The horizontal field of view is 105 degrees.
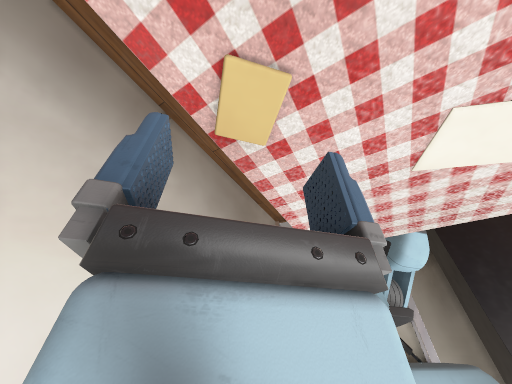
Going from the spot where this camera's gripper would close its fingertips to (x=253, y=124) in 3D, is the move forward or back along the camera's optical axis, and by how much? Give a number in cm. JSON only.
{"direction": "forward", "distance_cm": 7.7}

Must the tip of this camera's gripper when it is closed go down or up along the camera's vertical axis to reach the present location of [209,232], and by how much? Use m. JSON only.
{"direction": "down", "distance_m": 0.036}

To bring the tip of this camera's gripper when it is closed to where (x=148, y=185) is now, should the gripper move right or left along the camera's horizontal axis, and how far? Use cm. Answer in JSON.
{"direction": "left", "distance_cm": 4.5}

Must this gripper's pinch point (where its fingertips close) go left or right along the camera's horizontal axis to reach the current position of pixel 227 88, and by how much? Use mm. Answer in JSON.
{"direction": "left", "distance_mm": 20}

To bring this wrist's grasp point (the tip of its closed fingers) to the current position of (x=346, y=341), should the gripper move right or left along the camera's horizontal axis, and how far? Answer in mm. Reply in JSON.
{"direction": "right", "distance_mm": 30}

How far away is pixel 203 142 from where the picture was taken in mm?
1168

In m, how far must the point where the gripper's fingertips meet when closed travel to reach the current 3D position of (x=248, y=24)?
0.10

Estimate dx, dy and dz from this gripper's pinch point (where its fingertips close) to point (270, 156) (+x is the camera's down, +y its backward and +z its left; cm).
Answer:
(-2.2, -12.0, -2.4)

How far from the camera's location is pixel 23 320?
0.42m

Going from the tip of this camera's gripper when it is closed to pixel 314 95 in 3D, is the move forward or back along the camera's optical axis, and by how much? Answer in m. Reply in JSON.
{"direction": "forward", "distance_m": 0.059}

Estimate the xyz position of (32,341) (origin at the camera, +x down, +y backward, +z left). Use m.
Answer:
(0.324, -0.426, 0.484)

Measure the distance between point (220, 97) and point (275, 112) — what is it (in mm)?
55

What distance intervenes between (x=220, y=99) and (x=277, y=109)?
5.6 centimetres

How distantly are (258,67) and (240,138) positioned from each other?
2.91 inches

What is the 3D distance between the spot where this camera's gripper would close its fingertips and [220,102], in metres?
0.09

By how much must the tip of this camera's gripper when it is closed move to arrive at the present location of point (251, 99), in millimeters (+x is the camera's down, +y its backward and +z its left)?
(-65, -57, -1)

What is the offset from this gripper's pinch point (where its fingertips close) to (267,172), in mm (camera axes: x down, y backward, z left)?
(-4, -143, -21)

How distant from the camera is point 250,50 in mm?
160

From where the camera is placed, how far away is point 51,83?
609mm

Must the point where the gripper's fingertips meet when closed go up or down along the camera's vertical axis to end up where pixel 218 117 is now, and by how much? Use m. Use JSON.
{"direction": "up", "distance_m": 0.054}
